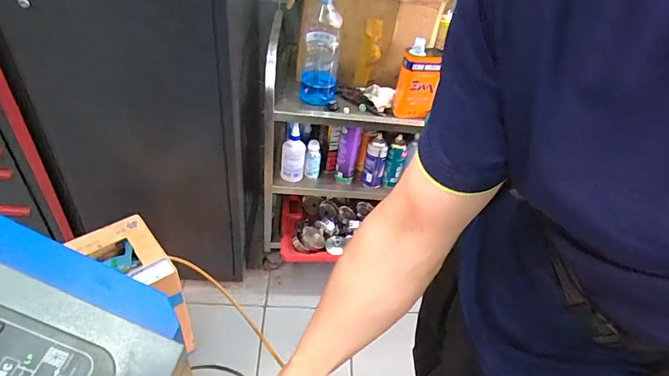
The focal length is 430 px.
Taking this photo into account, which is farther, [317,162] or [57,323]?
[317,162]

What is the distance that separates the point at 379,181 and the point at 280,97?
0.430 meters

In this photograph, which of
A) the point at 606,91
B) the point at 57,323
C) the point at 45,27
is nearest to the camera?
the point at 606,91

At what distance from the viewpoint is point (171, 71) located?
1.186m

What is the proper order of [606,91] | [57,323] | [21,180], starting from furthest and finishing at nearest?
1. [21,180]
2. [57,323]
3. [606,91]

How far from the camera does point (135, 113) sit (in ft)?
4.189

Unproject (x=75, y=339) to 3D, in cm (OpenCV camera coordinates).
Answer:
(-27.1, 15.9, 45.2)

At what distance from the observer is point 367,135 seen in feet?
4.508

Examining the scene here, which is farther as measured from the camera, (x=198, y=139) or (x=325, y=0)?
(x=198, y=139)

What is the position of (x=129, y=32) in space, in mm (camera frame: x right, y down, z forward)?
(-491, -374, 1041)

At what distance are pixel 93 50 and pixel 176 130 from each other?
355 mm

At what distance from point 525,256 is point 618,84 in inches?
11.94

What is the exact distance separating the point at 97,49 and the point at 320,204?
88.8cm

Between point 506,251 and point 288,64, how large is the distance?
112.8 cm

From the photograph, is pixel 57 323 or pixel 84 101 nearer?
pixel 57 323

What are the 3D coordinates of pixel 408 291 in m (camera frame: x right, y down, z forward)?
(0.079, 0.110, 0.449)

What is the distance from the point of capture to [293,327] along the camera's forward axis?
1535mm

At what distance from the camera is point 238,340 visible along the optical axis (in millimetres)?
1514

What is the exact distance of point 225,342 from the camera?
58.95 inches

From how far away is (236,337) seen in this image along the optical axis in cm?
151.7

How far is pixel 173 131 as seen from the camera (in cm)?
138.3

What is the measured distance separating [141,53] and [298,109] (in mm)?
423

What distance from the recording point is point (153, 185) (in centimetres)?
149.2
